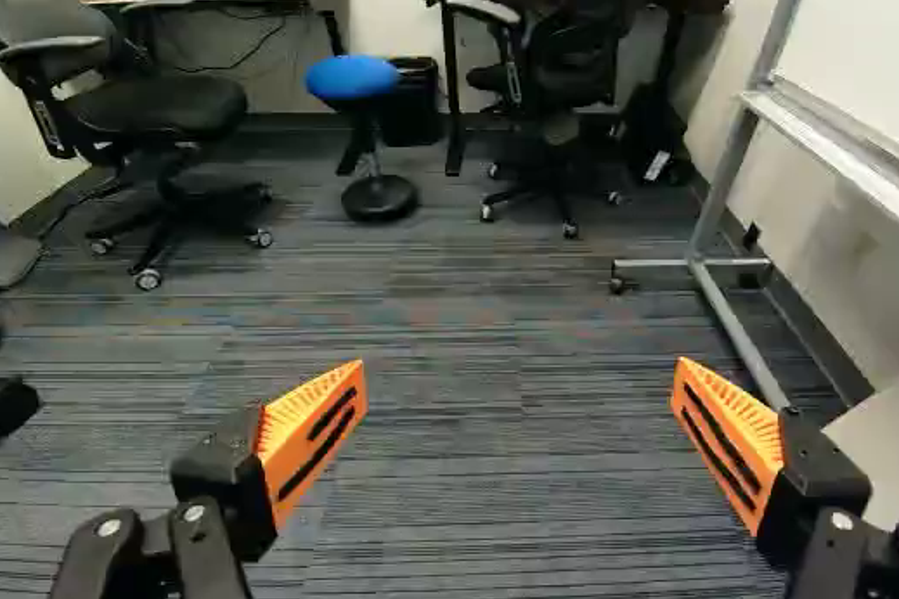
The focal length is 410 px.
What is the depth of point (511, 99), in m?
1.509
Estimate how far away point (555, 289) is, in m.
1.466
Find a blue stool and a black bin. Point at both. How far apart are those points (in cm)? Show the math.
Blue stool: pixel (352, 85), depth ≈ 139.5 cm
Black bin: pixel (411, 122), depth ≈ 226.4 cm
Gap in the image plane ≈ 20.7 cm
Depth gap = 226.4 − 139.5 = 86.9 cm
Straight-line distance = √(gap in the image plane² + depth gap²) = √(20.7² + 86.9²) = 89.3 cm
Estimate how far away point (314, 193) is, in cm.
195.9
